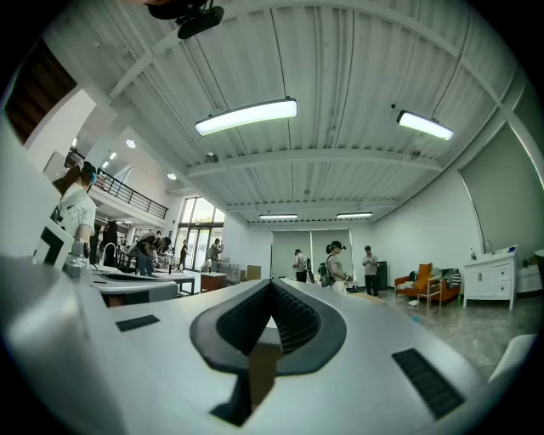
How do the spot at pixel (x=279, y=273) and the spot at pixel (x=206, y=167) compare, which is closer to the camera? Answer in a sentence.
Of the spot at pixel (x=279, y=273) and the spot at pixel (x=206, y=167), nearest the camera position is the spot at pixel (x=206, y=167).
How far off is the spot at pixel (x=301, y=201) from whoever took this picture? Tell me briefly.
The depth of the spot at pixel (x=301, y=201) is 374 cm.
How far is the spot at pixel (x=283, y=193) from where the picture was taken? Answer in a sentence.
The range from the camera to the spot at pixel (x=283, y=193) is 336 cm.
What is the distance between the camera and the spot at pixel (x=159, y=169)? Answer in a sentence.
Looking through the camera, the spot at pixel (x=159, y=169) is about 537 cm away.
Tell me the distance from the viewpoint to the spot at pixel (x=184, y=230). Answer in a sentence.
The distance between the lens and the spot at pixel (x=184, y=230) is 582 cm.
